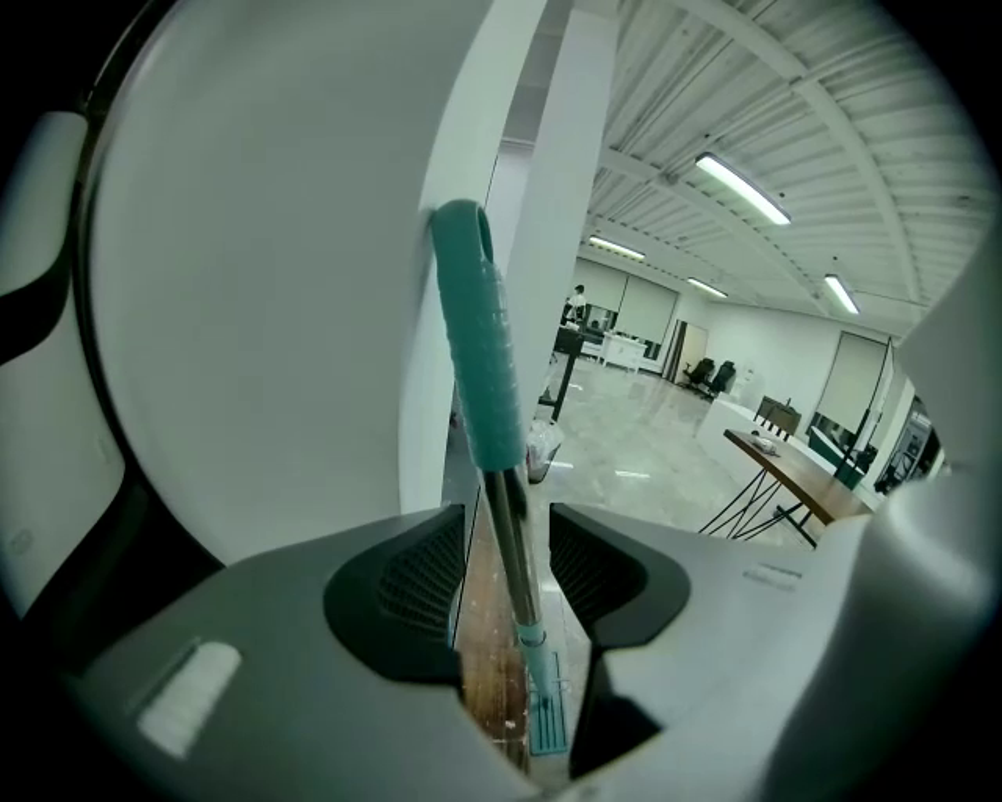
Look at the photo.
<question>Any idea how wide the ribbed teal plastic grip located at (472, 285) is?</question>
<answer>2.0 centimeters.</answer>
